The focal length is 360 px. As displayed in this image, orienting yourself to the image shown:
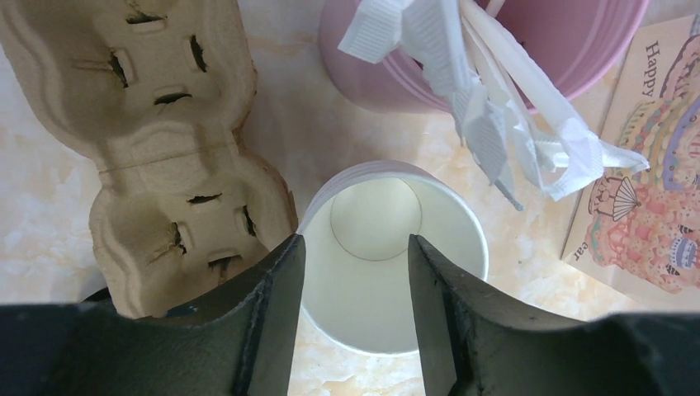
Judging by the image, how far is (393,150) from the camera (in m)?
0.281

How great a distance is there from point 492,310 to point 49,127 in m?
0.211

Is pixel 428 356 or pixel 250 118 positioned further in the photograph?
pixel 250 118

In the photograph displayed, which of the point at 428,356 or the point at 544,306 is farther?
the point at 544,306

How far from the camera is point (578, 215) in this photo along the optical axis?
0.319 meters

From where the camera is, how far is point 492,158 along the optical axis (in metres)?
0.067

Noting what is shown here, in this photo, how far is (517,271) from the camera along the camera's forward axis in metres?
0.329

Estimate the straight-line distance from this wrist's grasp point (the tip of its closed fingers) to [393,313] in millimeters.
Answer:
56

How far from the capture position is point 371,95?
0.211 meters

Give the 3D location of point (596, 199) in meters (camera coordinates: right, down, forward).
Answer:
(0.204, 0.001, 0.300)

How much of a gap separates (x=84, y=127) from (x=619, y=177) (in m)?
0.363

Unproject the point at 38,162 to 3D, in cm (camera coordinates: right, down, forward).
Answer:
(-21.7, -2.5, 24.0)

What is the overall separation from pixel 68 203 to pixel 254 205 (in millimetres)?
146

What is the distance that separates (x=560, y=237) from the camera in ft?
1.079

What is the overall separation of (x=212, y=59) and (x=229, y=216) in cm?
9.9

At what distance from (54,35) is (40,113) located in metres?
0.039

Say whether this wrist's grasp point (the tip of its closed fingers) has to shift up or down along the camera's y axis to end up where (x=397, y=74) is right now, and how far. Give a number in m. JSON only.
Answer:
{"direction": "up", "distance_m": 0.065}

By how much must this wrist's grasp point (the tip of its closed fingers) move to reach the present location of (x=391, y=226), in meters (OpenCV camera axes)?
(0.022, -0.002, 0.072)

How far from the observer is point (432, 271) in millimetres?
104

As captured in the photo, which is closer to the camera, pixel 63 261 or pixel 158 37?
pixel 158 37

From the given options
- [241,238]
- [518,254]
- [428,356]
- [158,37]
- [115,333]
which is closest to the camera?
[115,333]

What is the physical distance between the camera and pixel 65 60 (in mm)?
174

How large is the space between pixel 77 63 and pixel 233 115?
0.267 ft

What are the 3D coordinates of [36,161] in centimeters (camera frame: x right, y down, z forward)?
(-21.8, -2.5, 24.0)

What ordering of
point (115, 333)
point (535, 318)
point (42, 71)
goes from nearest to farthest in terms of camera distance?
1. point (115, 333)
2. point (535, 318)
3. point (42, 71)

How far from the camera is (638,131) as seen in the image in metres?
0.271

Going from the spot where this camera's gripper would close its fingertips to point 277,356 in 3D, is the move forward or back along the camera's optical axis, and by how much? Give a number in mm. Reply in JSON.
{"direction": "back", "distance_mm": 52}
